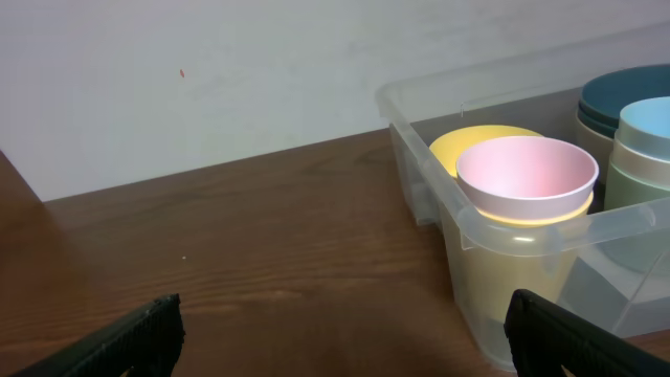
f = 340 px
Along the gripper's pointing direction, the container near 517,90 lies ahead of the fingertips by 31.7 centimeters.
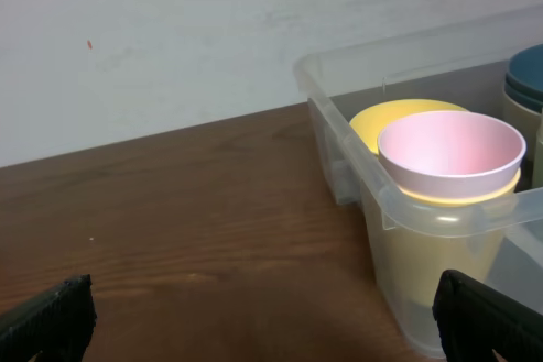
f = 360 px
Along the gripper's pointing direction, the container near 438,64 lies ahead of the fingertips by 31.8 centimeters.
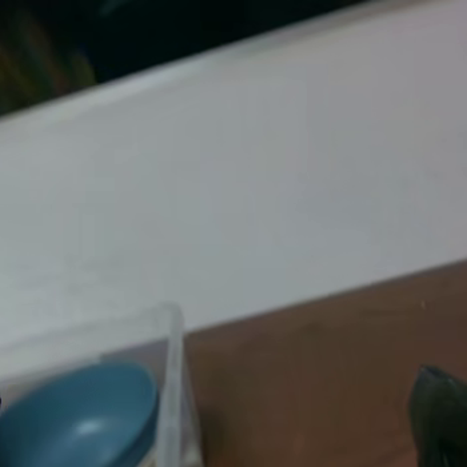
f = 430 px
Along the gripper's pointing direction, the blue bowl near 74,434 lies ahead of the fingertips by 22.3 centimeters.
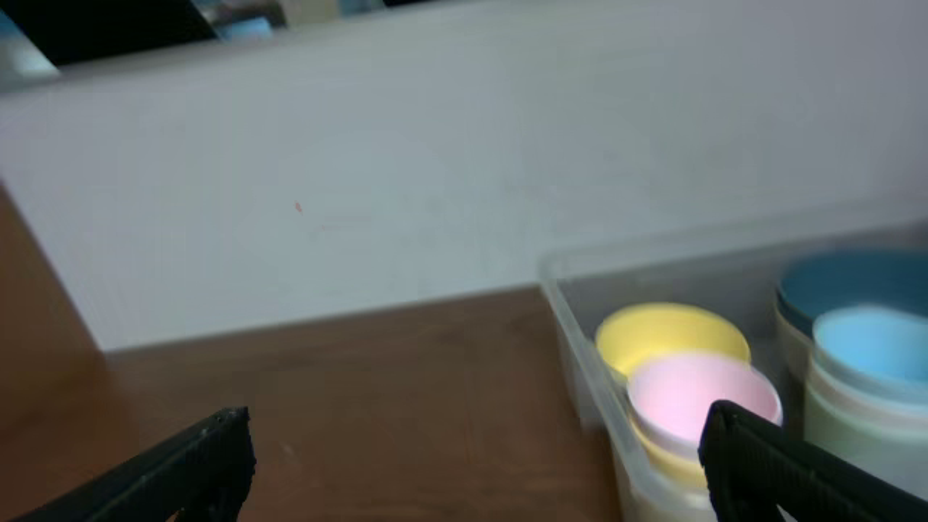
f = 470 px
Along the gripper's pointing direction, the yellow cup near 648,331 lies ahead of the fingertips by 30.5 centimeters.
